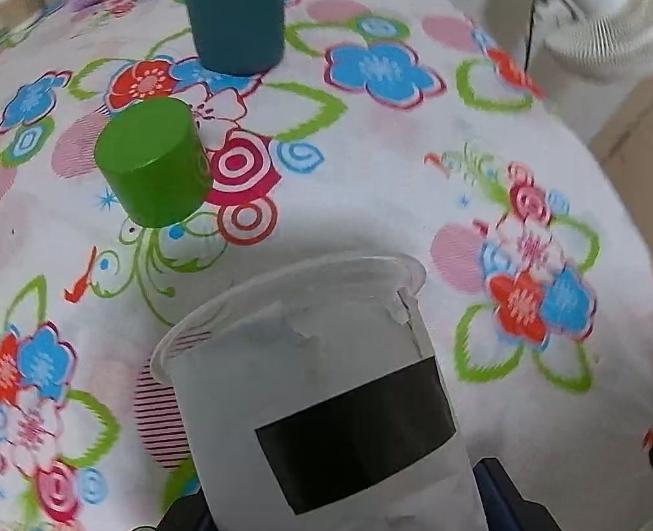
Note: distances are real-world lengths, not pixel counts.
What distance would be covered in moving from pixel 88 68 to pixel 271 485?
354mm

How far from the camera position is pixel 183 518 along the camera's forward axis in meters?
0.07

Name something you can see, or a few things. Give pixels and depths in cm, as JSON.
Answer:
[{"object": "green cup", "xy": [153, 161], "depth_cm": 15.8}]

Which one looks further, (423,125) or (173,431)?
(423,125)

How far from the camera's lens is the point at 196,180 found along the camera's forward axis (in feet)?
0.62

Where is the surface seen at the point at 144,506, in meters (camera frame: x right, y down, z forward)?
(-0.080, 0.096, 0.134)

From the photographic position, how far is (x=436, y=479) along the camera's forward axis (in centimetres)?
7.1

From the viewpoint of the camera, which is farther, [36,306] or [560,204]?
[560,204]

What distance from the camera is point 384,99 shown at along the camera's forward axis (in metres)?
0.24

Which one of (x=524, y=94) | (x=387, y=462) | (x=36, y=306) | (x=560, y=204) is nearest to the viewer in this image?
(x=387, y=462)

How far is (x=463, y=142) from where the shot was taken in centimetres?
22.6

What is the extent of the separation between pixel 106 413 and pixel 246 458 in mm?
119

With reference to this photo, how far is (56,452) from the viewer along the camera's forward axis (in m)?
0.14

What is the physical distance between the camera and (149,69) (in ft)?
0.84

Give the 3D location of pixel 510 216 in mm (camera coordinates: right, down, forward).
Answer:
(99, -31, 203)

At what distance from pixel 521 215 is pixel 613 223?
0.07 m

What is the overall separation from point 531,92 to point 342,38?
14.7 cm

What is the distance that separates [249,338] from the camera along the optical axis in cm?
7.6
